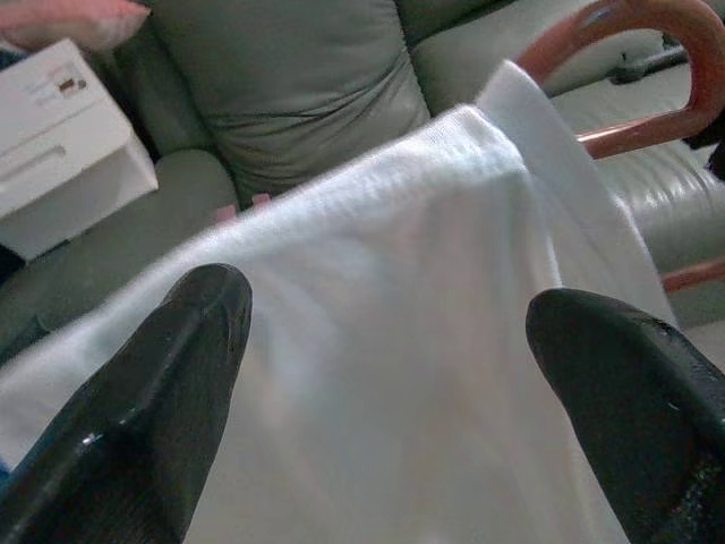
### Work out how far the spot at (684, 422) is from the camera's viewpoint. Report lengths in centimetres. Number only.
6.0

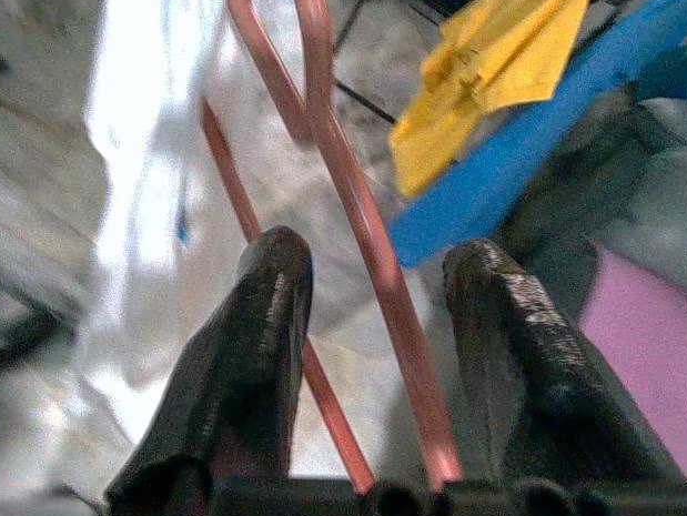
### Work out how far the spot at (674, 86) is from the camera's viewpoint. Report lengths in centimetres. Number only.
86.7

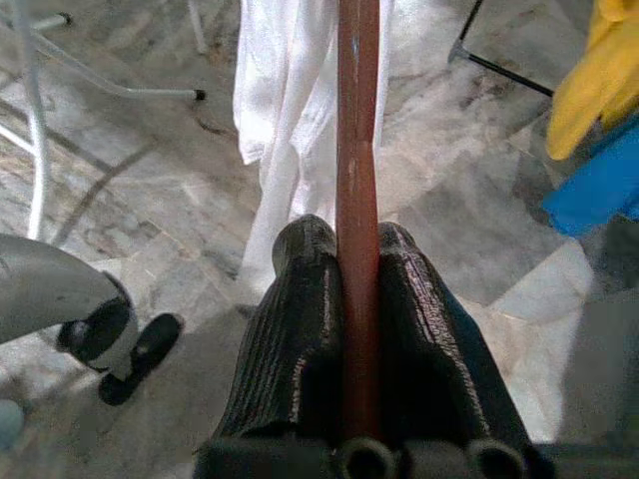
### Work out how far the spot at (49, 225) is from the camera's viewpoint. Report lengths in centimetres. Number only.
82.3

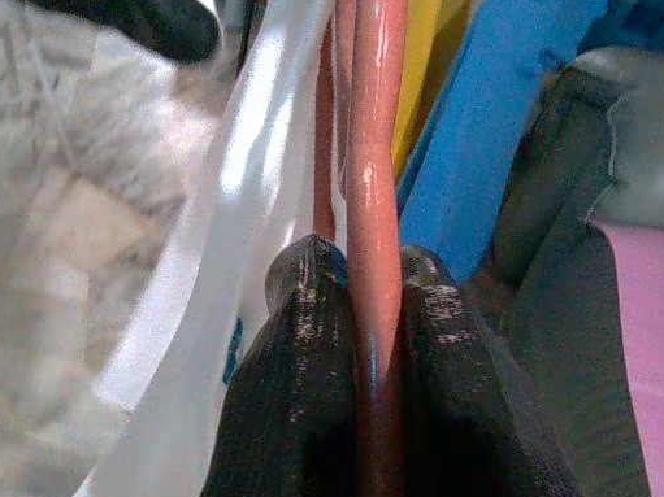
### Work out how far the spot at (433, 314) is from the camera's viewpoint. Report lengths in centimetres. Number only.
6.8

